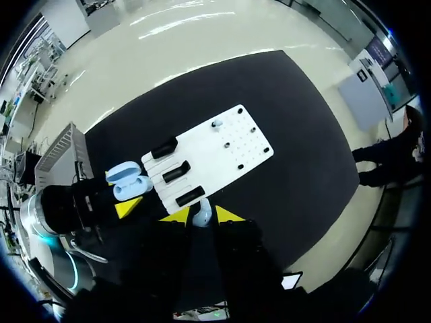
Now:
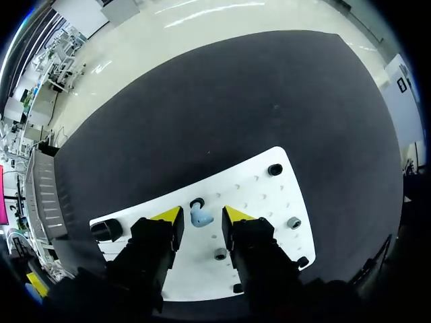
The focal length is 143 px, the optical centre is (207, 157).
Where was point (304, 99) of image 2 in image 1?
[252, 88]
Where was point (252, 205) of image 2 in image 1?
[235, 124]
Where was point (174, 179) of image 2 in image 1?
[202, 119]
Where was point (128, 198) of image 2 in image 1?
[177, 131]
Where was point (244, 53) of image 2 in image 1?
[225, 70]
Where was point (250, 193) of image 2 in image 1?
[234, 120]
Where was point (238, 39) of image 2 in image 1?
[221, 62]
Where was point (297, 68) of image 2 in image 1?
[249, 75]
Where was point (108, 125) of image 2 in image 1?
[156, 101]
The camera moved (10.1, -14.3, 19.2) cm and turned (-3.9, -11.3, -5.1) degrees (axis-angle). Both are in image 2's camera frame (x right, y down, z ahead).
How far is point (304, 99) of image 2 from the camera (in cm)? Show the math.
In image 1: (252, 88)
Lens distortion: too large to triangulate
Estimated depth ≈ 14.0 cm
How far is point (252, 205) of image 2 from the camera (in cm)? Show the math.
In image 1: (235, 124)
Lens distortion: too large to triangulate
Estimated depth ≈ 12.9 cm
